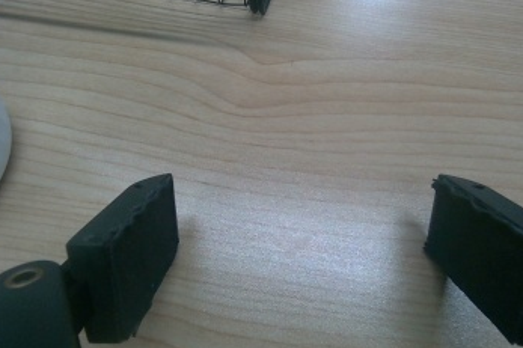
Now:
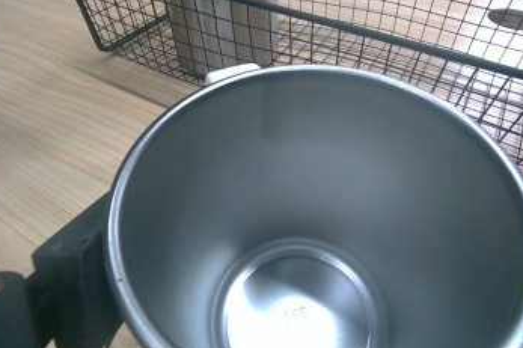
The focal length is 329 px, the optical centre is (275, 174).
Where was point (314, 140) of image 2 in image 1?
out of view
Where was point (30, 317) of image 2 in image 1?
on the gripper
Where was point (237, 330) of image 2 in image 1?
out of view
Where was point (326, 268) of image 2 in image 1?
out of view
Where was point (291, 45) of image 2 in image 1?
out of view
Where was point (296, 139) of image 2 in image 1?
out of view
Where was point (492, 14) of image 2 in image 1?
out of view
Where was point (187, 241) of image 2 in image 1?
out of view
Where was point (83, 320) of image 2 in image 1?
on the gripper
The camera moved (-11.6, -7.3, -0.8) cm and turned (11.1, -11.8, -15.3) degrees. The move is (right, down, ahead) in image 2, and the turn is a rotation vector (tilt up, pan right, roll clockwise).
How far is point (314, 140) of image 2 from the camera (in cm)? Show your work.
Match in image 1: out of view, so can't triangulate
Depth: about 10.3 cm
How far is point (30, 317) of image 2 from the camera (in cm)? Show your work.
Match in image 1: it moves with the camera, so can't triangulate
Depth: about 5.2 cm
